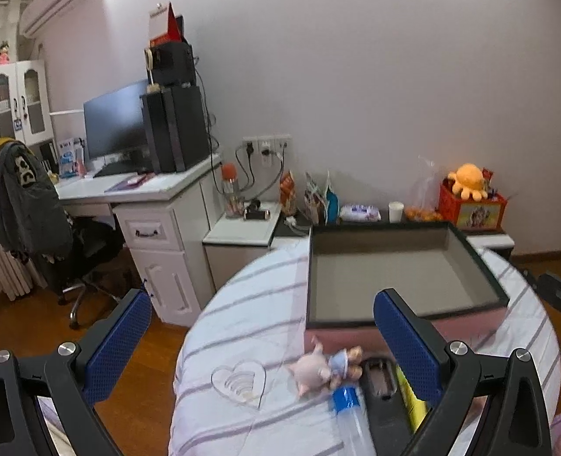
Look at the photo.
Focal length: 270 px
I want to know how far pixel 177,104 is from the camera. Round it. Somewhere near 97 centimeters.
Work out how far pixel 323,344 is from the camera's viewpoint. Round it. 30 centimeters, roughly.
Can you tell how far pixel 292,282 is from the camera? Round it. Around 44 centimeters.
What's the distance from my viewpoint to pixel 313,1? Round it. That's 93 centimeters.
Which is farther away in this picture, pixel 451,277 or pixel 375,365? I'd go with pixel 451,277.
distance from camera to pixel 208,116? Round it. The depth is 128 centimeters.
